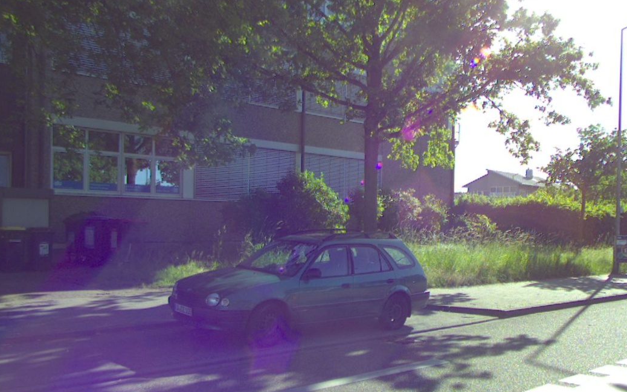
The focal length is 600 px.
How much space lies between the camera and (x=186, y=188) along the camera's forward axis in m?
22.0

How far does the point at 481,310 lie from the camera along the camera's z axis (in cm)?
1108

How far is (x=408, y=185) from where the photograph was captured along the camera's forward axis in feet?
98.4

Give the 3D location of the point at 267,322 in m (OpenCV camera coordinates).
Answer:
(-0.59, 1.58, 7.65)

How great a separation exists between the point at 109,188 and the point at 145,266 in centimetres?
741

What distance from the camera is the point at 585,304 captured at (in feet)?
40.9

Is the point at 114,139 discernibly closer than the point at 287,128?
Yes

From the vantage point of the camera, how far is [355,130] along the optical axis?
27.6 meters

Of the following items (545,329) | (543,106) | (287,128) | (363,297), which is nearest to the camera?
(363,297)

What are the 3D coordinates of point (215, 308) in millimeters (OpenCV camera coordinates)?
(-1216, 1354, 7374)

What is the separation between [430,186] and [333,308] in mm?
23563

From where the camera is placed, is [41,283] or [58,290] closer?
[58,290]

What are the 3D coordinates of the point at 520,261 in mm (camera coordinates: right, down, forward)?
(6022, 1832, 17459)

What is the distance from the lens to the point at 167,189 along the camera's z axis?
850 inches

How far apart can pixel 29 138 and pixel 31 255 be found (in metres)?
5.04

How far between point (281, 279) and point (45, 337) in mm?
3113

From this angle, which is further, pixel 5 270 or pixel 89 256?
pixel 89 256

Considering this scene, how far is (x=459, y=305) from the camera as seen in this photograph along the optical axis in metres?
11.3

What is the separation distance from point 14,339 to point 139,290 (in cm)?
424

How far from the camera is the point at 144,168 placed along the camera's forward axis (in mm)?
25195

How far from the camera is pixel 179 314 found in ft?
26.3

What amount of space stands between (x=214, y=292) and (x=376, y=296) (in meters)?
2.59

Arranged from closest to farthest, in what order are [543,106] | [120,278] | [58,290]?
[58,290] → [120,278] → [543,106]
